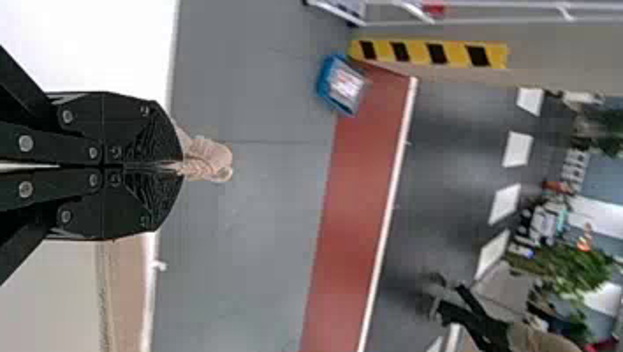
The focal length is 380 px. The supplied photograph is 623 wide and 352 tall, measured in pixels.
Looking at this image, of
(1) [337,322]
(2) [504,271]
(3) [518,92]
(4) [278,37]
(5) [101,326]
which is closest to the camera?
(5) [101,326]

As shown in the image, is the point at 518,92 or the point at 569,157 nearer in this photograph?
the point at 518,92

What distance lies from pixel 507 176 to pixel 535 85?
4743 mm

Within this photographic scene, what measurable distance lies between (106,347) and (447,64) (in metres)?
1.753

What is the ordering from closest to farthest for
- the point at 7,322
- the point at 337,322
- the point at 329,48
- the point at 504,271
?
the point at 7,322
the point at 329,48
the point at 337,322
the point at 504,271

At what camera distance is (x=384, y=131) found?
8.572ft

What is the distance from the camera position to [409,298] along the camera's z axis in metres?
3.823

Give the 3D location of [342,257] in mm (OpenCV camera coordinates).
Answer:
(205, 545, 2565)

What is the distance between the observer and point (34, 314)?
39.6 cm

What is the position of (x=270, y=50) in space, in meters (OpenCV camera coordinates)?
(-0.177, -0.539, 1.613)

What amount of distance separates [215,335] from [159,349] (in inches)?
11.58

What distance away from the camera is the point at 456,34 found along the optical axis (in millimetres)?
1717

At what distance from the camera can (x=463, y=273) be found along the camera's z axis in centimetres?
541.5

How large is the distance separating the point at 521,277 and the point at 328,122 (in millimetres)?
7490

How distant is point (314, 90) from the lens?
1.914m

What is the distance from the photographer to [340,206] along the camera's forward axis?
2.384 meters

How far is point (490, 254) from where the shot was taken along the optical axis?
655.7cm

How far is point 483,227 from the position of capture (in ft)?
18.668

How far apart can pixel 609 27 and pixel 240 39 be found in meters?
1.378

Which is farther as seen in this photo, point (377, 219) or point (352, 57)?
point (377, 219)

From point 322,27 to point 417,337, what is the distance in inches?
146.84

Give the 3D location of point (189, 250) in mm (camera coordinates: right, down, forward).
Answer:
(-489, 298, 1527)

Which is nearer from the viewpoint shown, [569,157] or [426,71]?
[426,71]
